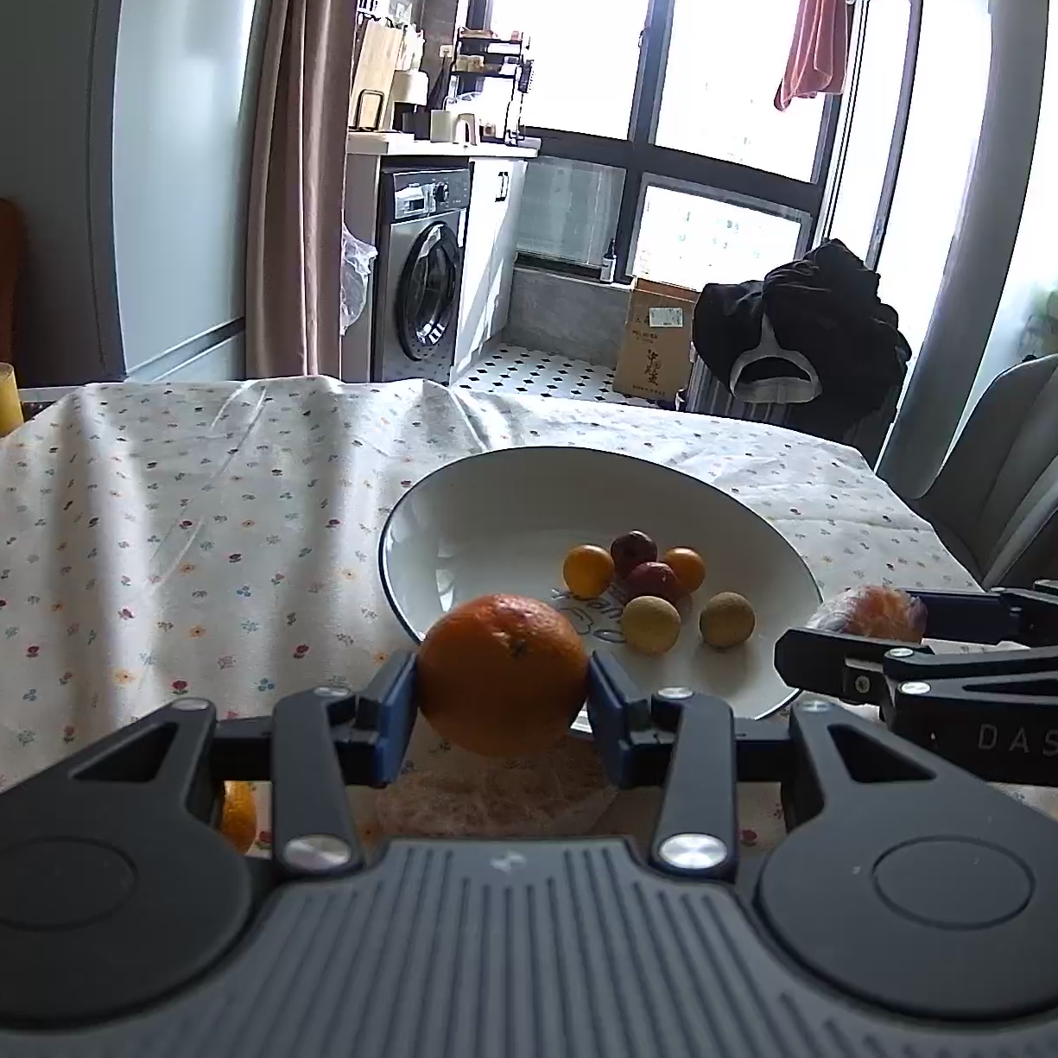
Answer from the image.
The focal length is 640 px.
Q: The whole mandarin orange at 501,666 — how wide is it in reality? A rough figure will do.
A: Approximately 4 cm
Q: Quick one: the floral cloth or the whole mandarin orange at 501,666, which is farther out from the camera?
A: The floral cloth
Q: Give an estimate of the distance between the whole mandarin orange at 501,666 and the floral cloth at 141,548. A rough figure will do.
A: Approximately 25 cm
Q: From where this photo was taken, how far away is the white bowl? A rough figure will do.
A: Approximately 34 cm
